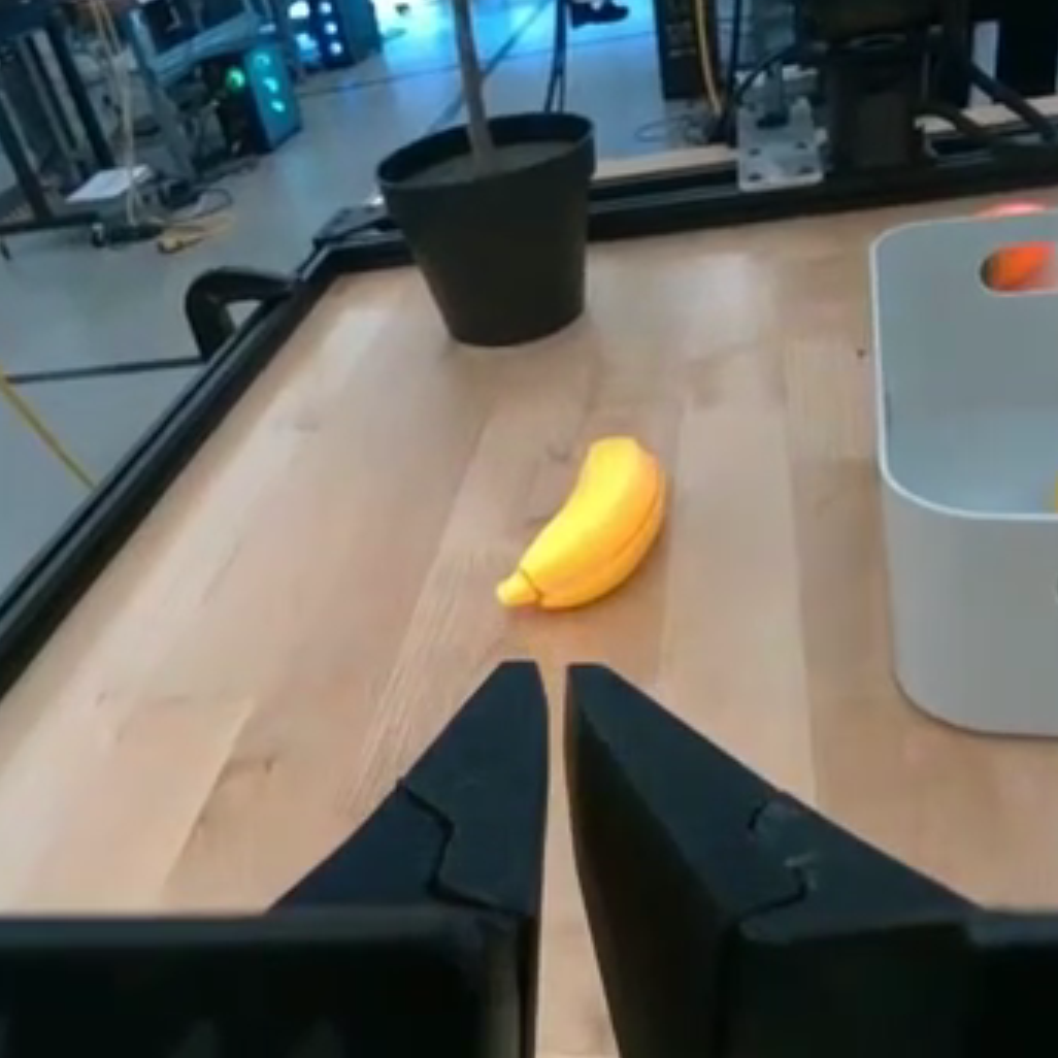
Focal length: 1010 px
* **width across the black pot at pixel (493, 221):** 4 in
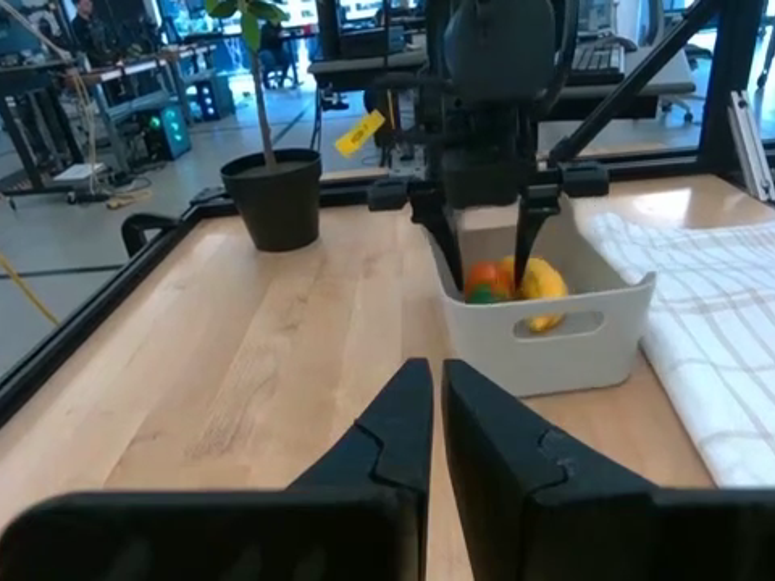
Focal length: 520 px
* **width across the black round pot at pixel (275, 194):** 4 in
